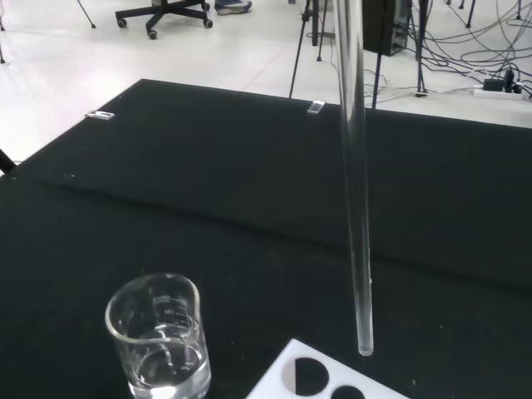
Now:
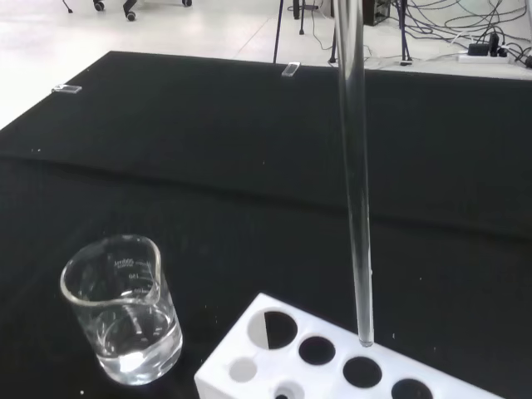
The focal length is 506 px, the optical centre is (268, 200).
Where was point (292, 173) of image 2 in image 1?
[316, 212]
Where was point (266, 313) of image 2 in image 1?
[298, 359]
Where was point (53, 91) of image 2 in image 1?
[87, 116]
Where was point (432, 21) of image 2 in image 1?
[448, 54]
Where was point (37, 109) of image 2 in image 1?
[72, 134]
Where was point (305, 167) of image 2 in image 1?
[329, 207]
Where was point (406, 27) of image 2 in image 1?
[423, 58]
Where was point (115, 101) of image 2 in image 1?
[147, 130]
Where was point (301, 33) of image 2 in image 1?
[318, 60]
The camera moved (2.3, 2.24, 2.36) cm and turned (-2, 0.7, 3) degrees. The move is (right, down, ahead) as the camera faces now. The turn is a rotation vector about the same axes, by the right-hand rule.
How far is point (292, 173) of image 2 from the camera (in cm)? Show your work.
Match in image 1: (316, 212)
Lens distortion: small
With the camera's turn undone = (316, 212) rotated by (2, -0.7, -3) degrees = (310, 192)
Shift in y = 192 - 173 = 19 px
Pixels from centre = 192 - 200 = -8 px
Depth = (focal length · move down - pixels from centre · move ahead) / shift = (506 · 2.24 - (-8) · 2.36) / 19 = (1133.44 - (-18.88)) / 19 = 1152.32 / 19 = 60.6 cm
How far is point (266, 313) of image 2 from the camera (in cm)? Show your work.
Match in image 1: (298, 359)
Lens distortion: small
With the camera's turn undone = (298, 359) rotated by (2, -0.7, -3) degrees = (299, 338)
Shift in x = 299 - 266 = 33 px
Pixels from centre = 299 - 268 = 31 px
Depth = (focal length · move right - pixels from centre · move ahead) / shift = (506 · 2.3 - 31 · 2.36) / 33 = (1163.8 - 73.16) / 33 = 1090.64 / 33 = 33.0 cm
